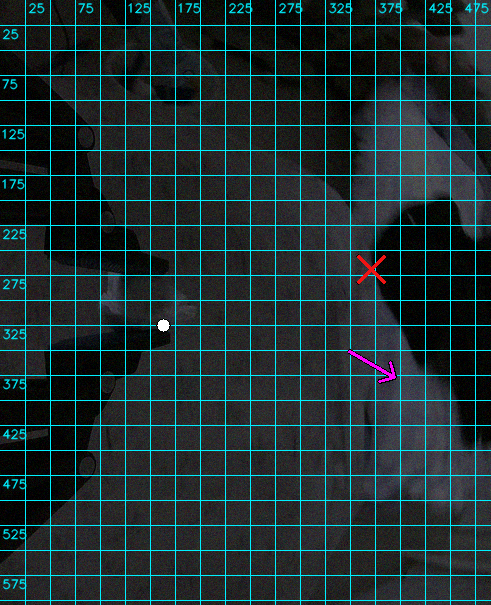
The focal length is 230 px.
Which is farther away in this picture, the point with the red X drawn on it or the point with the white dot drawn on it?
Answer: point with the red X drawn on it
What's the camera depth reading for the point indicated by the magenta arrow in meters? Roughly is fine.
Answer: 0.23
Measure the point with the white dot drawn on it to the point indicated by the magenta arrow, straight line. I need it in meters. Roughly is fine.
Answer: 0.25
